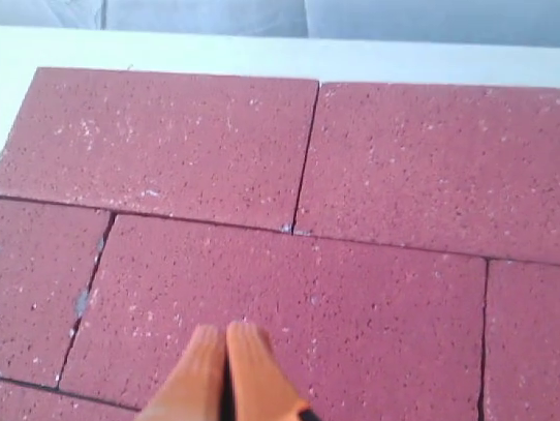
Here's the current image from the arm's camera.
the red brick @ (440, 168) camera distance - 0.317 metres.
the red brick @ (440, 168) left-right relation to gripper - Right.
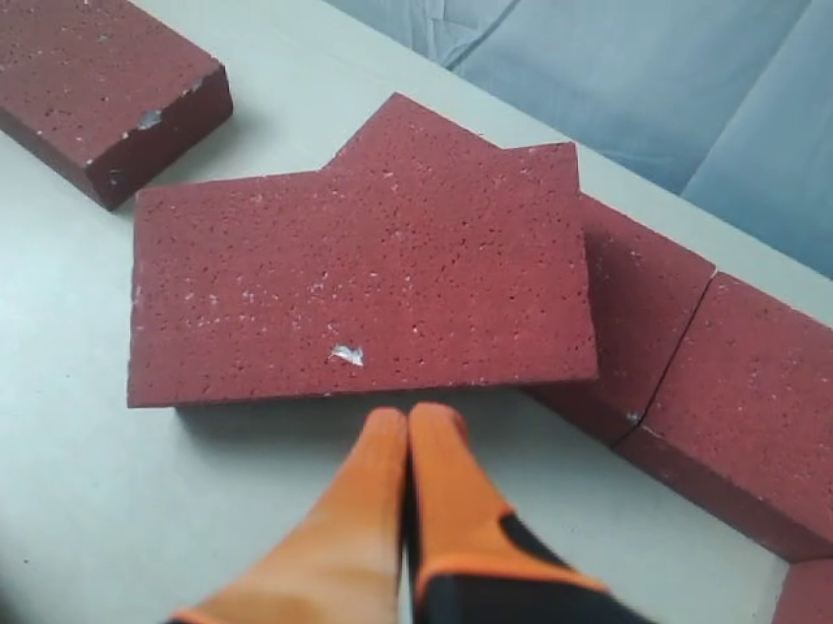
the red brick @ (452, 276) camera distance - 0.318 metres.
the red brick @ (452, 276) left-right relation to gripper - Right.
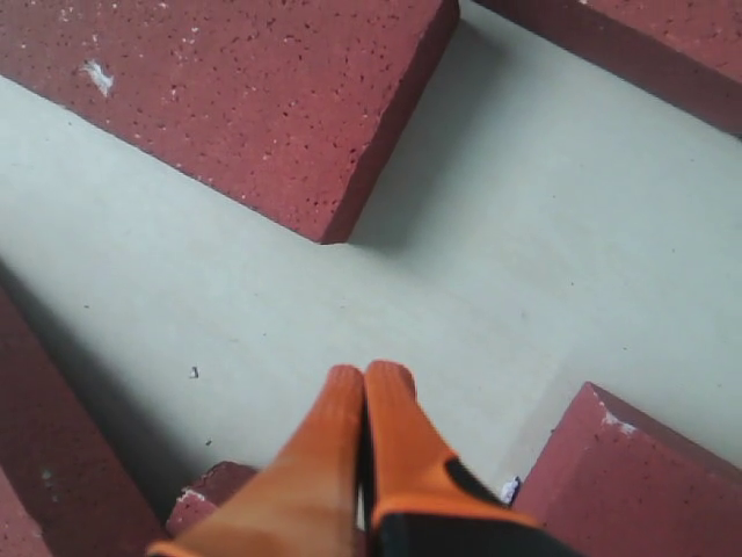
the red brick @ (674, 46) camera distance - 0.201 metres.
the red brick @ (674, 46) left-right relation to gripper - Right.
